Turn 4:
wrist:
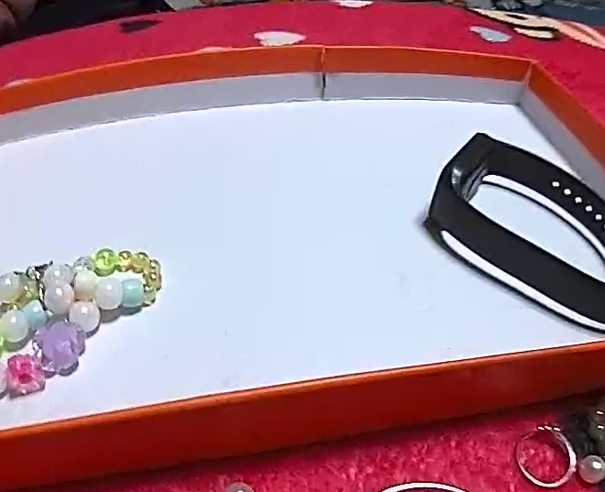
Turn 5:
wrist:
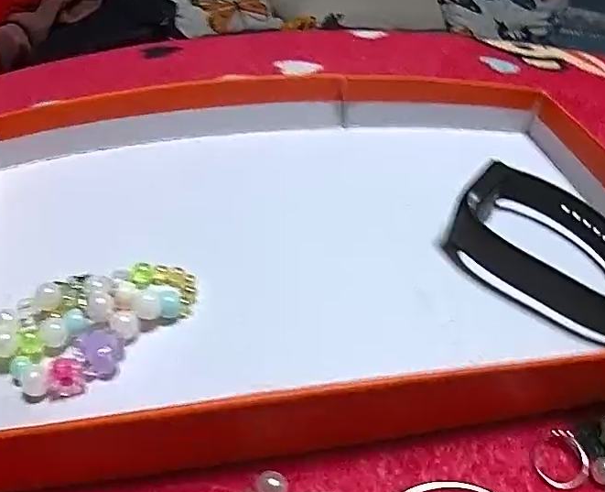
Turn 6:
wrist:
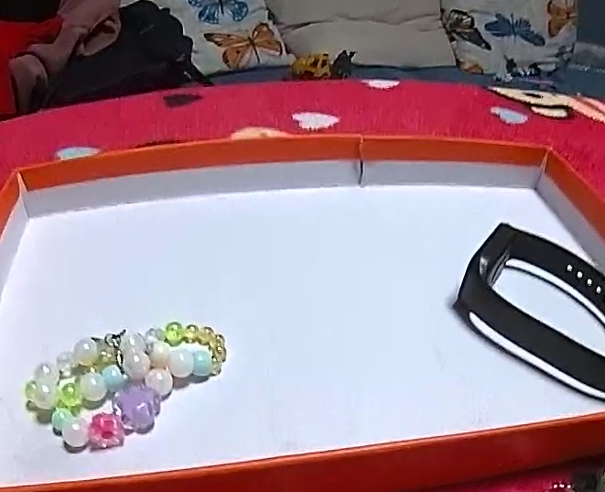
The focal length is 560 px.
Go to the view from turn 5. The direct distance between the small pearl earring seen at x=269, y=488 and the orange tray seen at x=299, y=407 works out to 25 mm.
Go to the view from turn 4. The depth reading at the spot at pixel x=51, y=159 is 243 mm.
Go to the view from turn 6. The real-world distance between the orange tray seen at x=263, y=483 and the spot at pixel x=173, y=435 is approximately 48 mm.
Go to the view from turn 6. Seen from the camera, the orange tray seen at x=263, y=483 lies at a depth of 140 mm.
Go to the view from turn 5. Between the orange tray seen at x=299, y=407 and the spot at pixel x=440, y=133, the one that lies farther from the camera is the spot at pixel x=440, y=133.
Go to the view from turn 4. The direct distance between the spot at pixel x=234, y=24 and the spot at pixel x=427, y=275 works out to 273 mm.
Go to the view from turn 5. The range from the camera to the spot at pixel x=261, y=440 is 138 mm.
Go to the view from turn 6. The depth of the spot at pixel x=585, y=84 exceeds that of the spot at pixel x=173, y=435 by 1622 mm.
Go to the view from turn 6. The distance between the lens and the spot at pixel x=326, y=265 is 252 mm.
